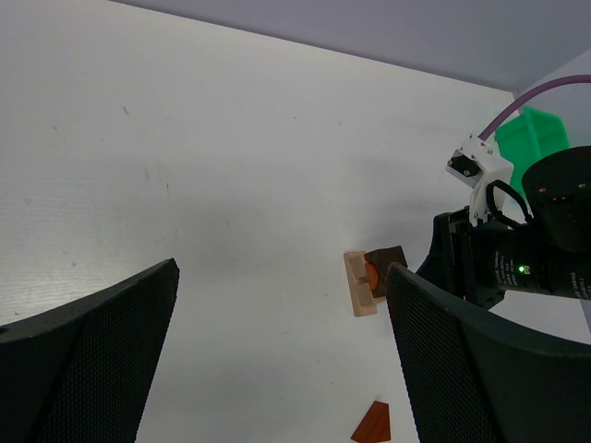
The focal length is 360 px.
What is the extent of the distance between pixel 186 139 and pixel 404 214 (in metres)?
0.361

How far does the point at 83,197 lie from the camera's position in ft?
1.311

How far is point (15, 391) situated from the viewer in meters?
0.064

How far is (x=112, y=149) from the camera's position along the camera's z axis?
16.82 inches

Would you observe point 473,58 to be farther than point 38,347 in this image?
Yes

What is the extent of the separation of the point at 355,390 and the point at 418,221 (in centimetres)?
29.2

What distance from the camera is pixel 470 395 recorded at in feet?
0.250

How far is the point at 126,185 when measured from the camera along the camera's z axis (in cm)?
42.3

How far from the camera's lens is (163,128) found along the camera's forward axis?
0.461 metres

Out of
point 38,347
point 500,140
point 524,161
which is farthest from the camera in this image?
point 500,140

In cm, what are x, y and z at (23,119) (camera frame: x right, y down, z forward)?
(-30.0, -11.6, 39.6)

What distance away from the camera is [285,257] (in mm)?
484

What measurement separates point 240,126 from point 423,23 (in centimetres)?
37.3

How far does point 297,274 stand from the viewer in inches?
19.09

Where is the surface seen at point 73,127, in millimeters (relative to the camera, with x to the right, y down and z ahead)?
(-256, -112, 415)

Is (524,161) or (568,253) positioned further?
(524,161)

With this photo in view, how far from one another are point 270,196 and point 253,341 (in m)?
0.191
